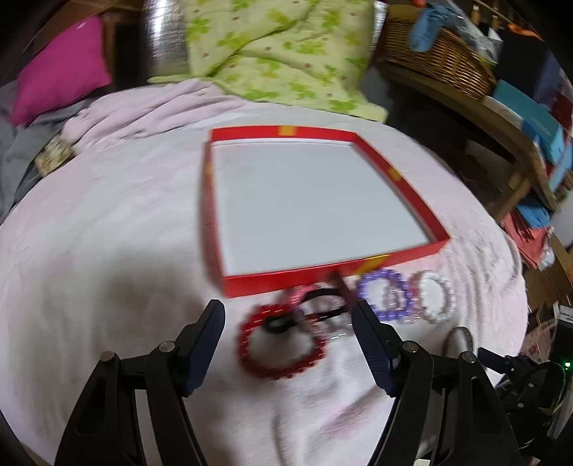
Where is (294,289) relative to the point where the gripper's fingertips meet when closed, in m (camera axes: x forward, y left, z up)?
(0.048, -0.007, 0.000)

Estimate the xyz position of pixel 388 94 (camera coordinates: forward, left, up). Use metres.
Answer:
(0.848, -0.526, 0.782)

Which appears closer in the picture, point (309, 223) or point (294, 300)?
point (294, 300)

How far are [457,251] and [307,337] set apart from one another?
0.26 metres

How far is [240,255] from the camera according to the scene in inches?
7.38

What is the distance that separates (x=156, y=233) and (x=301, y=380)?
7.31 inches

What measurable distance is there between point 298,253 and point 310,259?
0.042 feet

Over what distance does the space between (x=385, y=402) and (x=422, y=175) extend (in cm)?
44.2

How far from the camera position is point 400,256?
0.20 meters

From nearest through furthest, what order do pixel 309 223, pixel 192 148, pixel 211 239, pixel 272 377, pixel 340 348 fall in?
pixel 272 377, pixel 340 348, pixel 211 239, pixel 309 223, pixel 192 148

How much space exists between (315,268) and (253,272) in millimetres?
53

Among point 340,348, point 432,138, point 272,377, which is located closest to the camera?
point 272,377

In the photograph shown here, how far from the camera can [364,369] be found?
0.14 metres

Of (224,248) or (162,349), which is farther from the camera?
(224,248)

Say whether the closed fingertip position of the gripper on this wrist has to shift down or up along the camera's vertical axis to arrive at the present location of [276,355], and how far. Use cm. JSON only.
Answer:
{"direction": "down", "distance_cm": 4.4}

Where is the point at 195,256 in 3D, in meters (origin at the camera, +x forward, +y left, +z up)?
(0.185, 0.081, -0.010)

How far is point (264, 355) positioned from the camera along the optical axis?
0.469 feet

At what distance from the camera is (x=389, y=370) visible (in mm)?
63

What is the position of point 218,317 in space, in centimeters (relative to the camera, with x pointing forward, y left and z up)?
(9.9, 3.3, -3.5)

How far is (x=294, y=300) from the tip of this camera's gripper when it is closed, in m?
0.03

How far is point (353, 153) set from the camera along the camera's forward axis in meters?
0.35

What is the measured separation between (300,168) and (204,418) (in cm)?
29.5

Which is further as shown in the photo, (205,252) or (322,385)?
(205,252)

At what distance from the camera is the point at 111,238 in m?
0.18

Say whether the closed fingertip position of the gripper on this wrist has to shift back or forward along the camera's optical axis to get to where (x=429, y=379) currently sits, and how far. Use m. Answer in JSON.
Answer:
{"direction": "back", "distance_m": 0.080}

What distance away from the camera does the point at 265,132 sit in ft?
1.05

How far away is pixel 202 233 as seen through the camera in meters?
0.20
